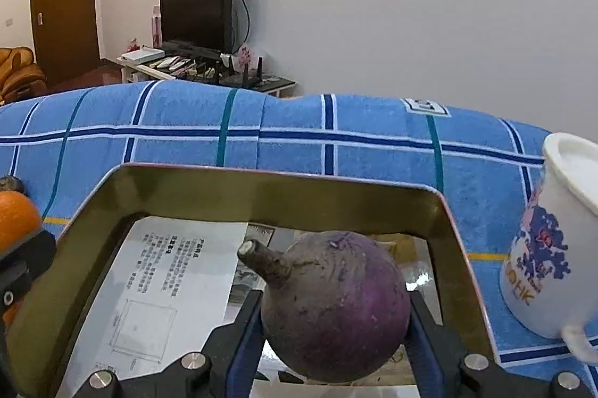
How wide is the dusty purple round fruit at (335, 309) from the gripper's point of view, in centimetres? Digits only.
4.5
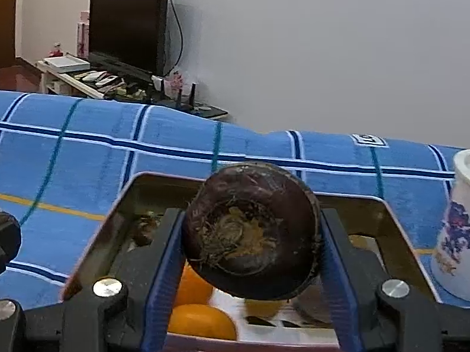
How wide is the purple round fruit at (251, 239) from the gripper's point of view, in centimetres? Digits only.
4.1
